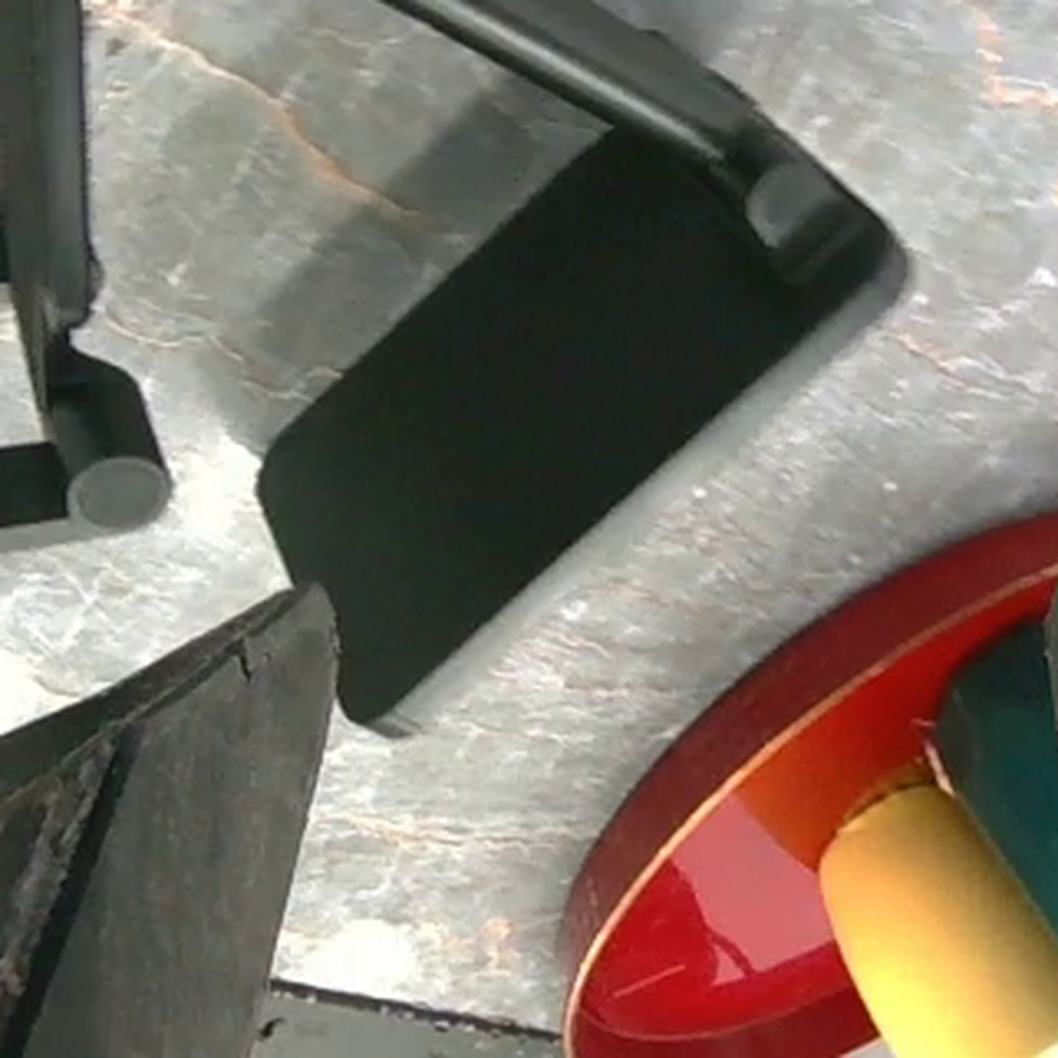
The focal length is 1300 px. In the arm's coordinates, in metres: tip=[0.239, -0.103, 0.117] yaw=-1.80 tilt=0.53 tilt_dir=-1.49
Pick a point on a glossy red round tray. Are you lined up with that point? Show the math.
Glossy red round tray: pixel (710, 997)
Where the gripper would land: (380, 189)
Gap right in the image ≈ 0.070 m
Gap up in the image ≈ -0.386 m
Image right, in the arm's axes = (cos(yaw), sin(yaw)) = (cos(-1.80), sin(-1.80)) = (-0.227, -0.974)
Image up, in the arm's axes = (-sin(yaw), cos(yaw)) = (0.974, -0.227)
Move = gap right * image right + gap up * image up = 0.070 * (-0.227, -0.974) + (-0.386) * (0.974, -0.227) = (-0.392, 0.019) m
Goal = tip + move = (0.239, -0.103) + (-0.392, 0.019) = (-0.153, -0.084) m
Distance to move = sqrt((-0.392)^2 + 0.019^2) = 0.392 m
Lined up (within 0.02 m)? 0.392 >= 0.02, so no
